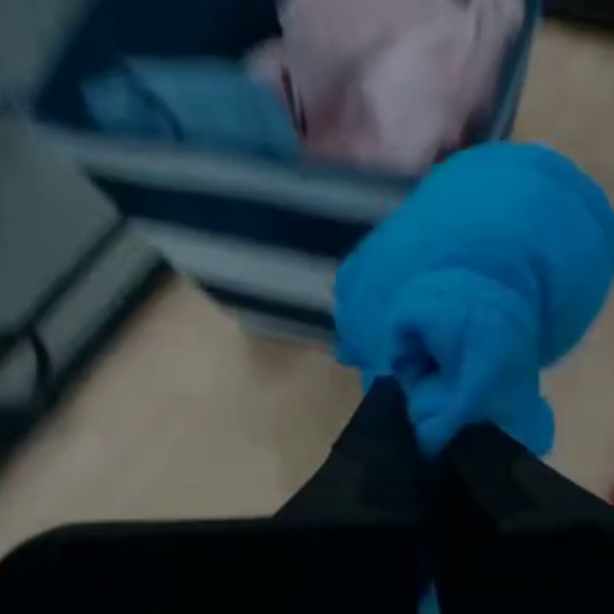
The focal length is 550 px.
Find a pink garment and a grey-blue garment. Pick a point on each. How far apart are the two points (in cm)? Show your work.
Pink garment: at (381, 67), depth ~ 32.5 cm
Grey-blue garment: at (195, 101), depth ~ 32.7 cm
Offset in the image plane ~ 11.2 cm
Depth offset = 32.7 - 32.5 = 0.2 cm
Distance = sqrt(offset in the image plane**2 + depth offset**2) = sqrt(11.2**2 + 0.2**2) = 11.2 cm
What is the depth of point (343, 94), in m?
0.352
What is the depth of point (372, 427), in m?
0.083
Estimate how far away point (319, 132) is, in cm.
37.2
